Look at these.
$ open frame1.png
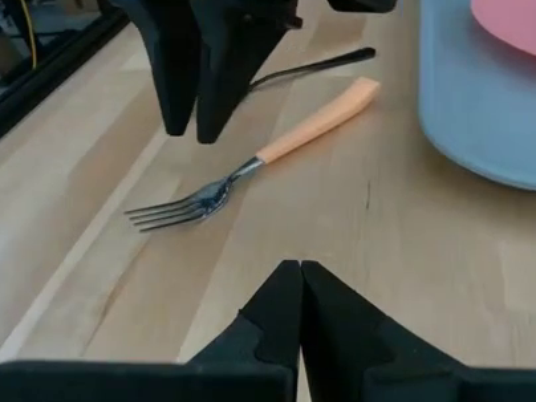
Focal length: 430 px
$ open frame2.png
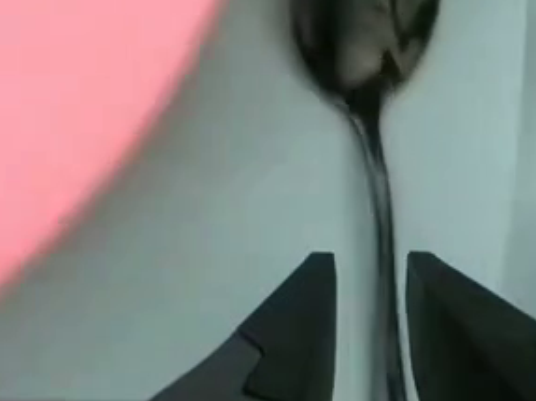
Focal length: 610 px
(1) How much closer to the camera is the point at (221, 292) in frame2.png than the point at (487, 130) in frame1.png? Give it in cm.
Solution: 14.6
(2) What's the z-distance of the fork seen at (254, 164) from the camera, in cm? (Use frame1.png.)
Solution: 28.8
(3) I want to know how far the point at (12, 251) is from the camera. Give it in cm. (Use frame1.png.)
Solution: 26.2
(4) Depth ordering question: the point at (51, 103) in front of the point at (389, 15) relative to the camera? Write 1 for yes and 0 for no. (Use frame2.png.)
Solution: 1
